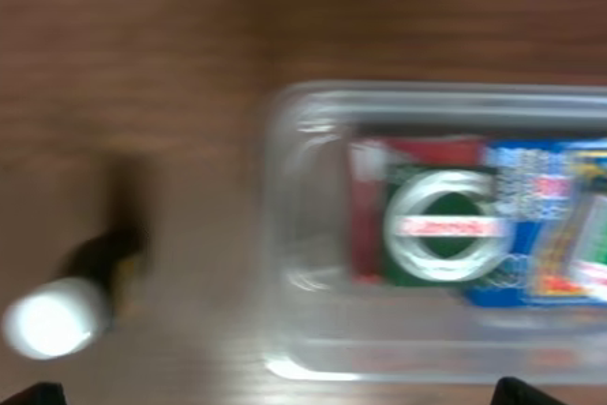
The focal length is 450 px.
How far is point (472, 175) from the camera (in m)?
0.22
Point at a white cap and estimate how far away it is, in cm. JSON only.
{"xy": [56, 319], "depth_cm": 18.5}
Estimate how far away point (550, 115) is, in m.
0.28
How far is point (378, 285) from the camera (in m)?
0.30
